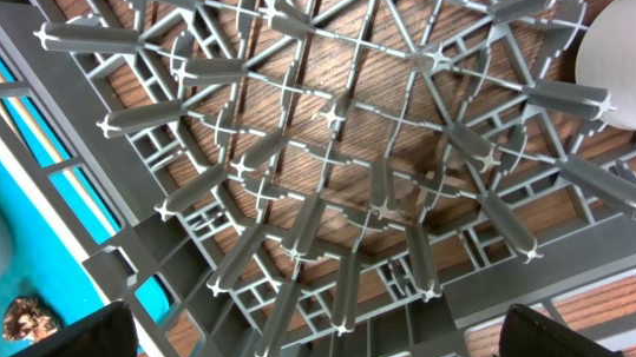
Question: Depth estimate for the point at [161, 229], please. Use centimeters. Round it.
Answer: 28 centimeters.

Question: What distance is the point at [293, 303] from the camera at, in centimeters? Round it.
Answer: 28 centimeters.

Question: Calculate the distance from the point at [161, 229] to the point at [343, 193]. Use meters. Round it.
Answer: 0.14 meters.

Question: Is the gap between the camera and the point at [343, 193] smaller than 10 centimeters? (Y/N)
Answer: N.

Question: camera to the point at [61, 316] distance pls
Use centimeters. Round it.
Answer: 36 centimeters.

